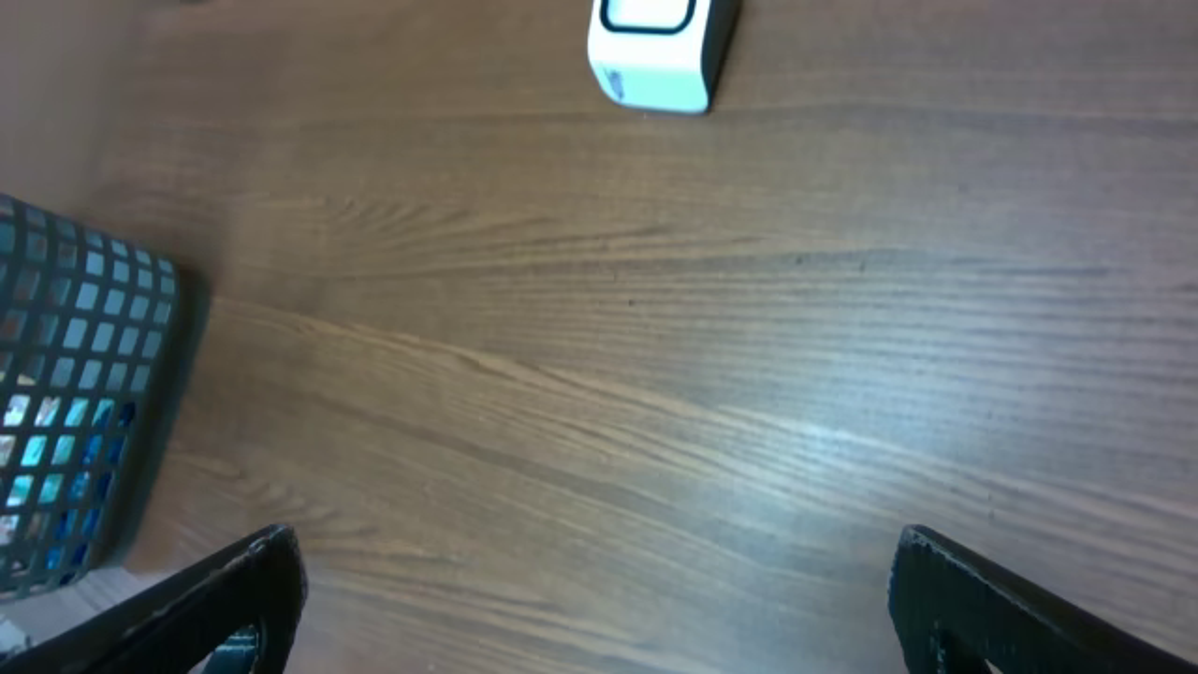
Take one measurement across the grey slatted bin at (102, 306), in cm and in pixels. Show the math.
Real size ≈ 33.7 cm
Edge pixels: (102, 234), (102, 562)
Apparent size = 562 - 234 = 328 px
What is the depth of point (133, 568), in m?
0.63
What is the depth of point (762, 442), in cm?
39.6
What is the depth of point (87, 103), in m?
0.89
